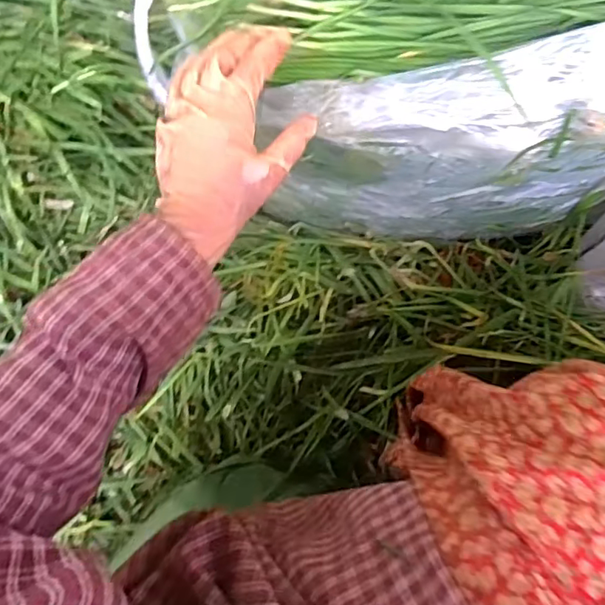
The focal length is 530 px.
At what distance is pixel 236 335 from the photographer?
28.64 inches

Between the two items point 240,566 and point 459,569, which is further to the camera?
point 240,566

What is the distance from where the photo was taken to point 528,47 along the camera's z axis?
0.362m

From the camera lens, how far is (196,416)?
77.9cm

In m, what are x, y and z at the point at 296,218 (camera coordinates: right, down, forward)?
(-0.003, -0.113, 0.697)

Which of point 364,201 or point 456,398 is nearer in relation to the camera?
point 456,398

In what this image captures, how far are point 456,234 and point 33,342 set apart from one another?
0.479 meters

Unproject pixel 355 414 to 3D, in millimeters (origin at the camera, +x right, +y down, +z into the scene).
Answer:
(75, 134, 710)

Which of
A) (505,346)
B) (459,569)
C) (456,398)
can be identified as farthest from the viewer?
(505,346)

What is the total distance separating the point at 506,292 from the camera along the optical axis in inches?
25.46

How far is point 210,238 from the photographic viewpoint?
1.162 ft

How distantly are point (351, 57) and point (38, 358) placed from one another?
0.313 metres

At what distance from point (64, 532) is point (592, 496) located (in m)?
0.671

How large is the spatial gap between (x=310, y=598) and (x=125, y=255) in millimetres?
234

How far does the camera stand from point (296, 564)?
39.1cm

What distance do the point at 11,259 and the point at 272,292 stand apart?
33.0cm

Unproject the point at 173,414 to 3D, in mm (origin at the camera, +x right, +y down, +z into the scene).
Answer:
(-153, 132, 774)

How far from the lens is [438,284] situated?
0.672m

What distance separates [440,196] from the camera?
22.11 inches

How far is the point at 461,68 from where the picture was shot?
381 millimetres

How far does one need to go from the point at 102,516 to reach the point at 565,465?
65.0 cm

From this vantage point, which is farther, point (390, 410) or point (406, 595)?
point (390, 410)

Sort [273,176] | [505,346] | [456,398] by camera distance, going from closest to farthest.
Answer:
[273,176]
[456,398]
[505,346]
